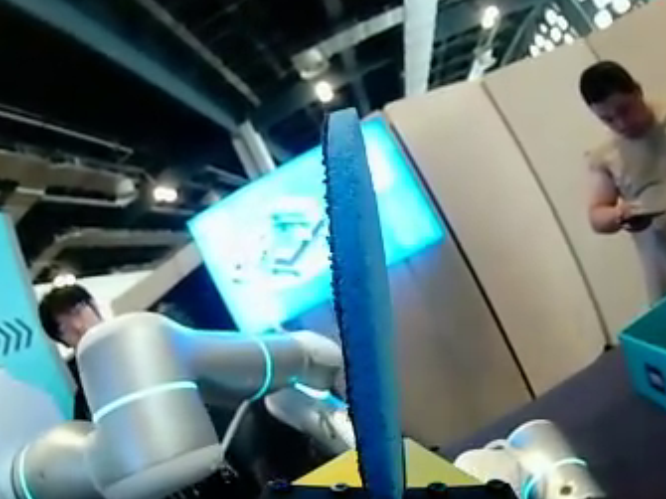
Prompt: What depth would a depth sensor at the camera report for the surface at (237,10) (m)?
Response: 4.06 metres

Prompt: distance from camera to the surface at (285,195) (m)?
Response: 1.91 metres

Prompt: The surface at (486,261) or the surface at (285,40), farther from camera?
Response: the surface at (285,40)

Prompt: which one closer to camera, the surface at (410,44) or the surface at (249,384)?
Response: the surface at (249,384)

